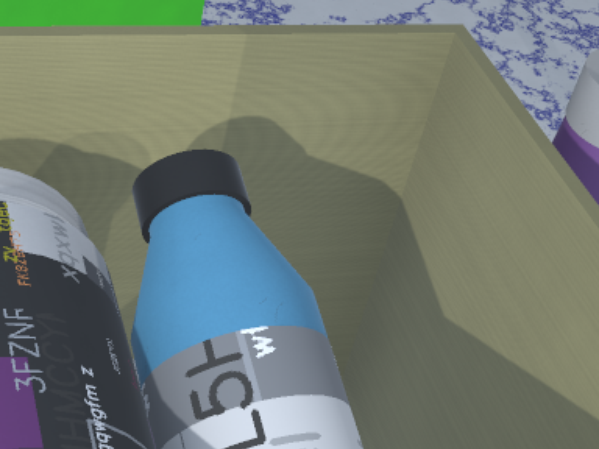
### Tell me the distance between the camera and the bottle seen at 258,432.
about 254 mm

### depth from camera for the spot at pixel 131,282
about 378 mm

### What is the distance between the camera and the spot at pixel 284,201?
about 374 mm

